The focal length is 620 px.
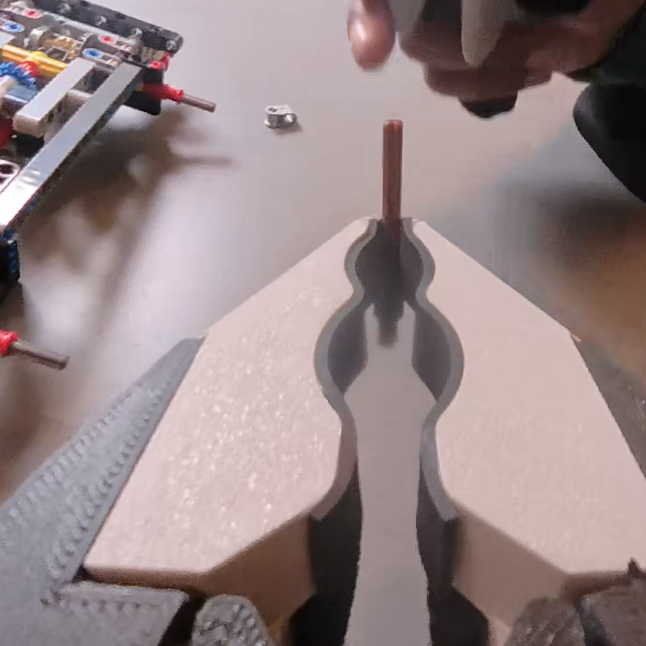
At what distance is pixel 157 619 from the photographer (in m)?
0.064

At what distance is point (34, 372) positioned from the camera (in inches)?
8.66

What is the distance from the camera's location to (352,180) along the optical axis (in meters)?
0.295

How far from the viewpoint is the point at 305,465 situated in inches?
3.06

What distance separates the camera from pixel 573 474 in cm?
7.3

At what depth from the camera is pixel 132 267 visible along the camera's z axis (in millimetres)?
252

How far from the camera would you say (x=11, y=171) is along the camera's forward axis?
215 millimetres
